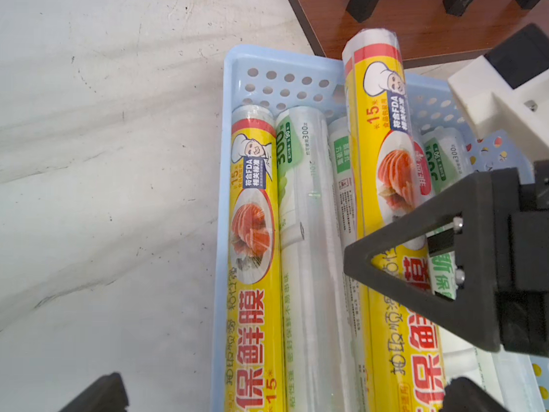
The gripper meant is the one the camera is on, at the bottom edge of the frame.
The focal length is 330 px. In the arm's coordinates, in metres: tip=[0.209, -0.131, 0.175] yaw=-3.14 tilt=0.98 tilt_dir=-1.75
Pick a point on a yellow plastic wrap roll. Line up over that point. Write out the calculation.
Yellow plastic wrap roll: at (381, 123)
Spot straight below the gripper: (236, 395)
Error right in the image ≈ 0.069 m
Error up in the image ≈ 0.142 m
Image right, in the arm's axes = (cos(yaw), sin(yaw)) = (cos(-3.14), sin(-3.14)) = (-1.000, -0.002)
Image up, in the arm's axes = (-sin(yaw), cos(yaw)) = (0.002, -1.000)
Move = error right × image right + error up × image up = 0.069 × (-1.000, -0.002) + 0.142 × (0.002, -1.000) = (-0.069, -0.142) m
Target = tip + move = (0.209, -0.131) + (-0.069, -0.142) = (0.140, -0.273) m
Length of the move = √((-0.069)² + (-0.142)²) = 0.158 m
Lined up before the move (within 0.02 m)? 0.158 ≥ 0.02, so no
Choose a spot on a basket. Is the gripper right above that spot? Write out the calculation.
Basket: at (233, 71)
Spot straight below the gripper: (236, 395)
Error right in the image ≈ -0.024 m
Error up in the image ≈ 0.200 m
Image right, in the arm's axes = (cos(yaw), sin(yaw)) = (cos(-3.14), sin(-3.14)) = (-1.000, -0.002)
Image up, in the arm's axes = (-sin(yaw), cos(yaw)) = (0.002, -1.000)
Move = error right × image right + error up × image up = -0.024 × (-1.000, -0.002) + 0.200 × (0.002, -1.000) = (0.024, -0.200) m
Target = tip + move = (0.209, -0.131) + (0.024, -0.200) = (0.233, -0.331) m
Length of the move = √(0.024² + (-0.200)²) = 0.201 m
Lined up (within 0.02 m)? 0.201 ≥ 0.02, so no
